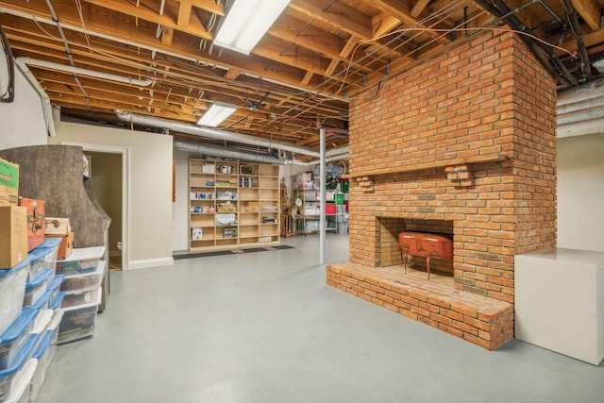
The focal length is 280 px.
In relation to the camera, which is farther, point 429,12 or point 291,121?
point 291,121

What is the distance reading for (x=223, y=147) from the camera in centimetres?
727

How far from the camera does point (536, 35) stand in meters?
2.71

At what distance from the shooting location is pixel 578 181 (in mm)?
4867

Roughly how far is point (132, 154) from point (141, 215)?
3.81ft

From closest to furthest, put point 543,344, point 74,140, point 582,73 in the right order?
point 543,344 < point 582,73 < point 74,140

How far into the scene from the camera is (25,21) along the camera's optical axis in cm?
276

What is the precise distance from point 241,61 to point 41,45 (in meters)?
2.20

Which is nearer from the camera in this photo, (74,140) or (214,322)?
(214,322)

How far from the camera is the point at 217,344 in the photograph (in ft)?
7.86

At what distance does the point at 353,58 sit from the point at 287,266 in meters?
3.72

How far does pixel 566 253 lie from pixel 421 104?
2089 mm

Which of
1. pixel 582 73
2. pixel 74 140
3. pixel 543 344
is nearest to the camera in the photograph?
pixel 543 344

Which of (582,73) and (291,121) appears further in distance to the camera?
(291,121)

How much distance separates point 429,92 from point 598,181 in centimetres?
387

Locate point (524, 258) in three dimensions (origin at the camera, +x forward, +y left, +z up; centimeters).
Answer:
(247, -197, -50)

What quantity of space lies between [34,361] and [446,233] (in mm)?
3943

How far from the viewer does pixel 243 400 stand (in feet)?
5.59

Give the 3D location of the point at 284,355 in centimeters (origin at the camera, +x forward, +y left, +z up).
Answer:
(220, 14, -122)

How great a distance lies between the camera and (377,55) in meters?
3.45

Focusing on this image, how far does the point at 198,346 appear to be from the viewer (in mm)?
2350

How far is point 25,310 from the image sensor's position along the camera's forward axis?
1.49 metres

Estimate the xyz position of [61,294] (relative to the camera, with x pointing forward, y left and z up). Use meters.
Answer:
(2.30, 1.98, -0.77)
